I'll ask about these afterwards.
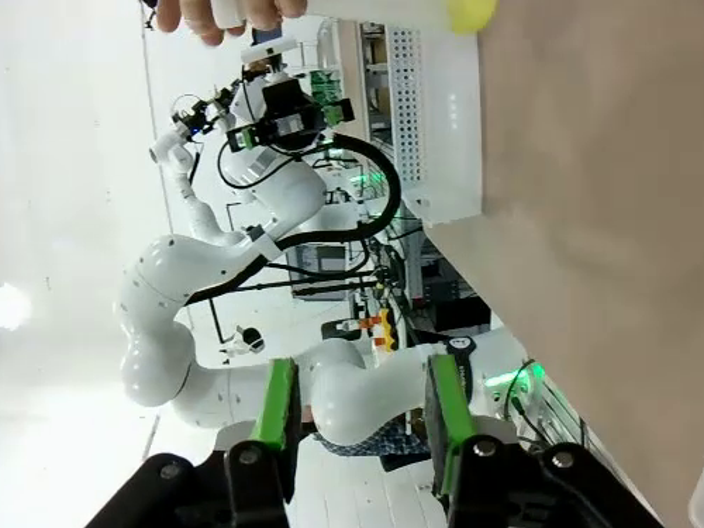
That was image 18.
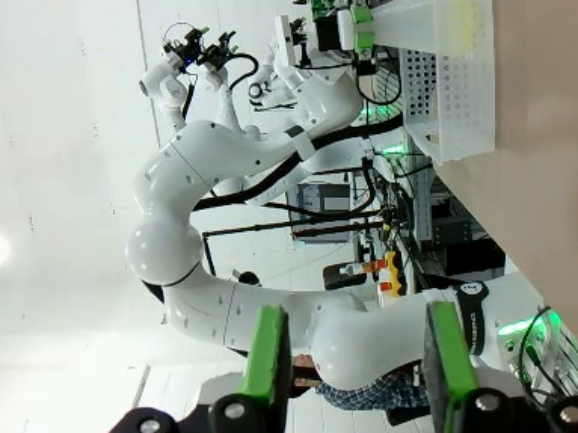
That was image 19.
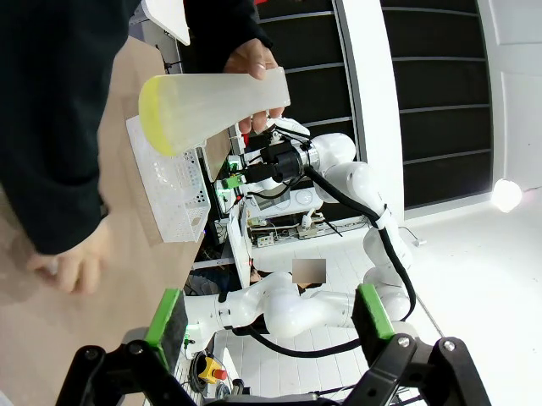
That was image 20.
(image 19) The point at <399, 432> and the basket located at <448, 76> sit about 106.0 in from each other.
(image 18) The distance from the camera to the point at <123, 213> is 172.4 in.
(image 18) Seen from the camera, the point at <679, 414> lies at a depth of 11.9 in.
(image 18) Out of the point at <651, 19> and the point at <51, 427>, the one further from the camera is the point at <51, 427>.
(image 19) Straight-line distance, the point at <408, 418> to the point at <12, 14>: 169.4 in.
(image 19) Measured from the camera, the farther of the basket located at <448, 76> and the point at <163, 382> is the point at <163, 382>.
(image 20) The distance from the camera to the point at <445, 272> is 141.1 in.
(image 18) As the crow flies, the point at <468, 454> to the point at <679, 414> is 11.8 in.
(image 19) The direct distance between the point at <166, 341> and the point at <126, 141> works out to 68.5 in.
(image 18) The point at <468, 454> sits 3.9 in from the camera.
